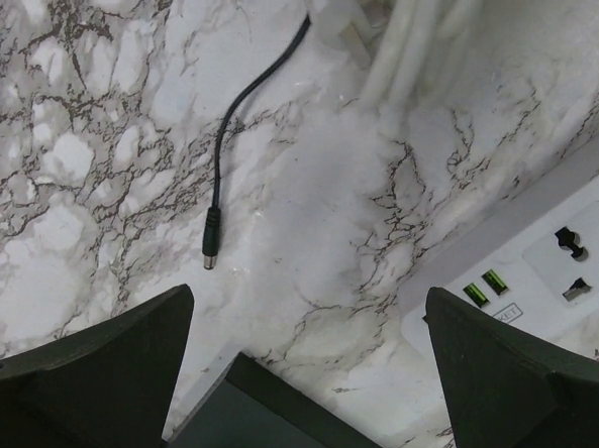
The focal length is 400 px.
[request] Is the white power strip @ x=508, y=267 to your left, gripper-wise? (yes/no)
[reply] No
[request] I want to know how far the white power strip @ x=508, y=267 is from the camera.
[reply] ~162 millimetres
